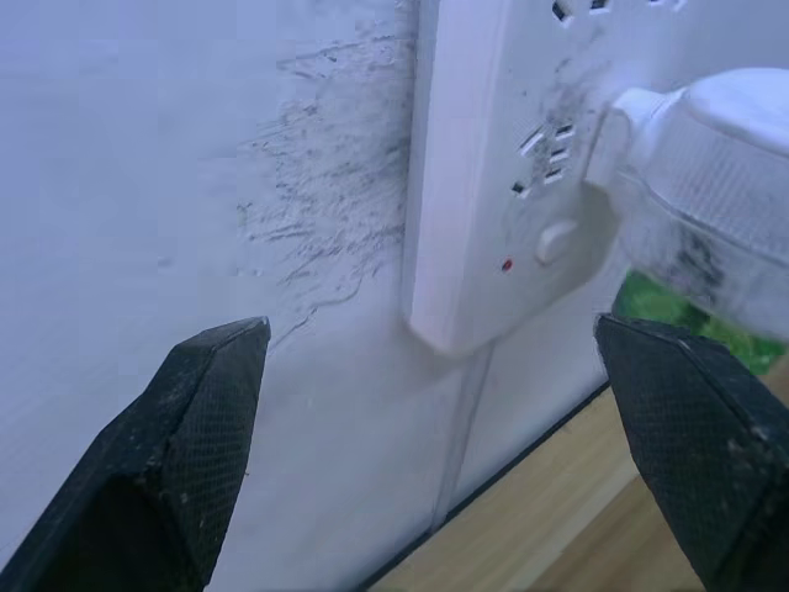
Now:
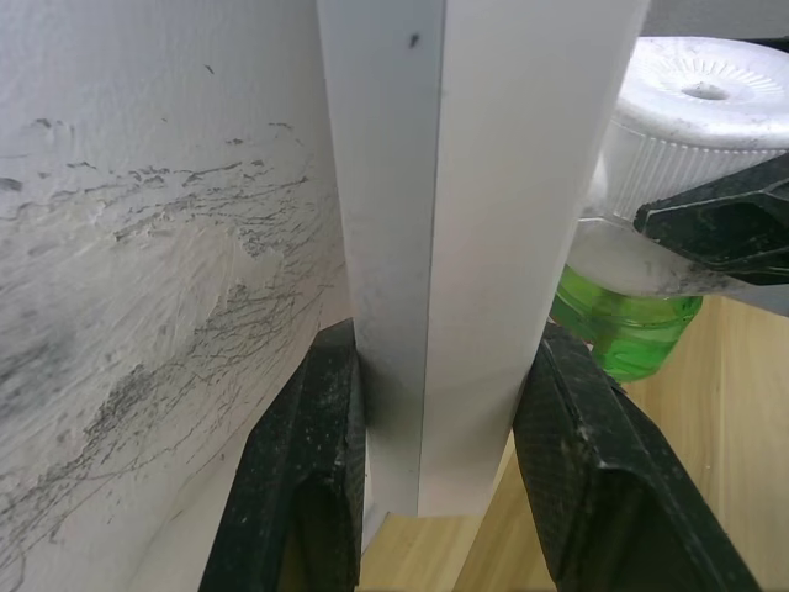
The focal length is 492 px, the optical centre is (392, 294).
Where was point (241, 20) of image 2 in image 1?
out of view
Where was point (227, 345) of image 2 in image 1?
hidden
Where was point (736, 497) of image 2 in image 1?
out of view
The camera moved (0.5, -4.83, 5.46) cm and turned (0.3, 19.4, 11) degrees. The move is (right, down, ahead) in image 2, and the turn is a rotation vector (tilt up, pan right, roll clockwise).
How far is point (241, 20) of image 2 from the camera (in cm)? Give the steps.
Same point in image 1: out of view, so can't triangulate
Depth: about 8.3 cm
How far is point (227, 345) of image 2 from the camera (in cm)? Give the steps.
Same point in image 1: hidden, so can't triangulate
Depth: about 11.7 cm
